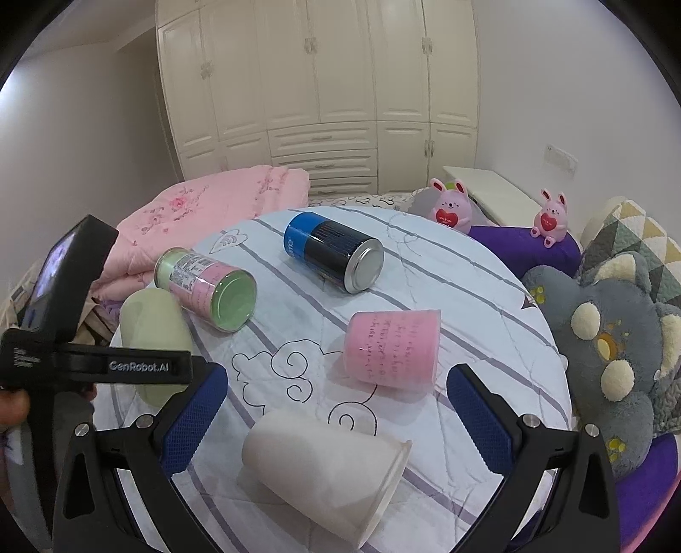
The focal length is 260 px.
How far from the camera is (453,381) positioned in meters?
0.101

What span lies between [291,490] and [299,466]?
17 millimetres

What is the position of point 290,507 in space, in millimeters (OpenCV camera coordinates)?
(-32, 148, 133)

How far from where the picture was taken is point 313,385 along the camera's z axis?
0.211 m

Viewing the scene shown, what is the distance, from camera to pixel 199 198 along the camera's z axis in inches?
42.32

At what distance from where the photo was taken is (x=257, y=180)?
3.935 feet

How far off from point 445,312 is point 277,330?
174mm

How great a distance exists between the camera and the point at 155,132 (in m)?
2.205

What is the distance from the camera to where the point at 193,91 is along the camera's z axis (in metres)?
1.307

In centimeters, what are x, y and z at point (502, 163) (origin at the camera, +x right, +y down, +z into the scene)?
(107.0, -82.8, 129.5)

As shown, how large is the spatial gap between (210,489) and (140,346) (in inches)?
4.98

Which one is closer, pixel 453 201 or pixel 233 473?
pixel 233 473

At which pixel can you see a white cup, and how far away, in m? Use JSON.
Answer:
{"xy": [328, 468], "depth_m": 0.105}

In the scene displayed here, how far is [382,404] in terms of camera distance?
191mm

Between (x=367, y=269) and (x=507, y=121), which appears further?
(x=507, y=121)

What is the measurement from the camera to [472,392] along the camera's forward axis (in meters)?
0.083

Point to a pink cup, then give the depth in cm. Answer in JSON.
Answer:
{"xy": [394, 347], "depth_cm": 17.3}

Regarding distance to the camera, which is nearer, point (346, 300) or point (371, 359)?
point (371, 359)

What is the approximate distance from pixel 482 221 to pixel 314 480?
1076 mm
